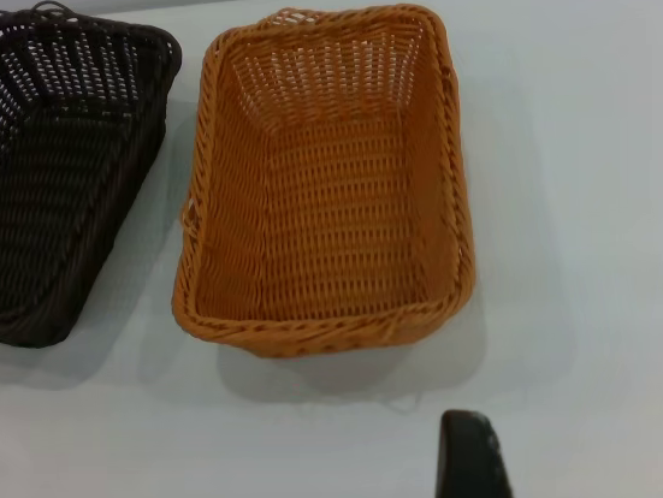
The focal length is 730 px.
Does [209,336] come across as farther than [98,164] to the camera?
No

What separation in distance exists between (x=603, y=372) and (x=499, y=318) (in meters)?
0.076

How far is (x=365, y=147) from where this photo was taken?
610 mm

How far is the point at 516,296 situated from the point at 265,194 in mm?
216

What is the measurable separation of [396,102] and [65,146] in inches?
11.82

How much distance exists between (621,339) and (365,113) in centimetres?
27.7

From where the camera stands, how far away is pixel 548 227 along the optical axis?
548 millimetres

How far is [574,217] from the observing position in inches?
21.65

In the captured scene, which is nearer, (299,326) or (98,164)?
(299,326)

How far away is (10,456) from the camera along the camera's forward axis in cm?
51.9

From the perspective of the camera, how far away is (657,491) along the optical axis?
441 mm

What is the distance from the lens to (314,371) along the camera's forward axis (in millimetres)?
517

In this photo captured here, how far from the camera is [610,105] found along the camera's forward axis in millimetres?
601

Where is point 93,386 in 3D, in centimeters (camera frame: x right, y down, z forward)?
(-17.5, 10.1, 53.9)

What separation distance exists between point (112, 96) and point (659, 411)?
0.523 metres

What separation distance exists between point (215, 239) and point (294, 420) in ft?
0.449

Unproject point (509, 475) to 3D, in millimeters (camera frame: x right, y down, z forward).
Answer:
(111, 142, 459)

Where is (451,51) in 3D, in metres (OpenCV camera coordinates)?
(0.108, -0.178, 0.662)

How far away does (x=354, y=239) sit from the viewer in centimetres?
56.2

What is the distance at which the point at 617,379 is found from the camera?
1.576 ft
